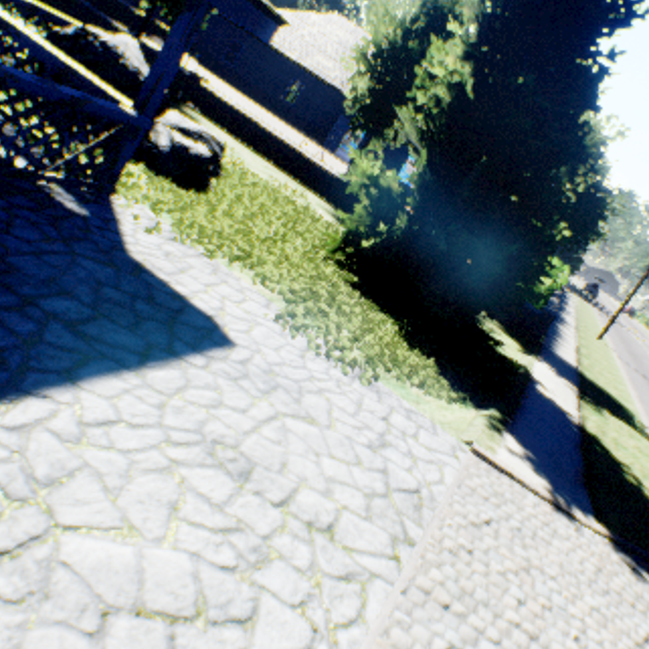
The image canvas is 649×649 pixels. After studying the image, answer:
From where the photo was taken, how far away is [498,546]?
562cm

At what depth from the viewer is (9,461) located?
3.60m

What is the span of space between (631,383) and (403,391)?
17975 mm

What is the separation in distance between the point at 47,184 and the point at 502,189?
8061 millimetres

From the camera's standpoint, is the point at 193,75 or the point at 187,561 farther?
the point at 193,75

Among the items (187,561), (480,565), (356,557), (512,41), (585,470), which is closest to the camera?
(187,561)

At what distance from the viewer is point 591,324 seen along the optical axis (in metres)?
35.8

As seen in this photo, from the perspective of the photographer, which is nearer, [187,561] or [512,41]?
[187,561]

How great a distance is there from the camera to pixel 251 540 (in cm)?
404

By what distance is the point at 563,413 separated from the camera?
37.3 feet

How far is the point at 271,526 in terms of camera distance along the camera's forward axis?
4.26 metres

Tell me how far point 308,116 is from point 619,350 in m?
23.3

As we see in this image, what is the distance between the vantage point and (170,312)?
6.31 meters

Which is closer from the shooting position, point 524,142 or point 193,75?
point 524,142

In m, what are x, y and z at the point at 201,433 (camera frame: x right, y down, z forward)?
(-0.85, 0.77, 4.78)

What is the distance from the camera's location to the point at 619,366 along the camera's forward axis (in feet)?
78.8

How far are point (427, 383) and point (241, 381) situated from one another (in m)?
3.54

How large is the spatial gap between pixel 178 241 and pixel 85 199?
1.14m

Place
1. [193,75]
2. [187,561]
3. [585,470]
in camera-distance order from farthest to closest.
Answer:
[193,75], [585,470], [187,561]

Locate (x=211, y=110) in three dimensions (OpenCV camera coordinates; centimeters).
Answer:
(-342, -672, 2045)

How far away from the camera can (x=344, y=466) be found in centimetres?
549

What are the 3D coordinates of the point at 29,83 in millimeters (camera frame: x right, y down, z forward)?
(-2718, -2267, 6324)

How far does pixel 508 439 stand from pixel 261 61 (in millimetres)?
38290
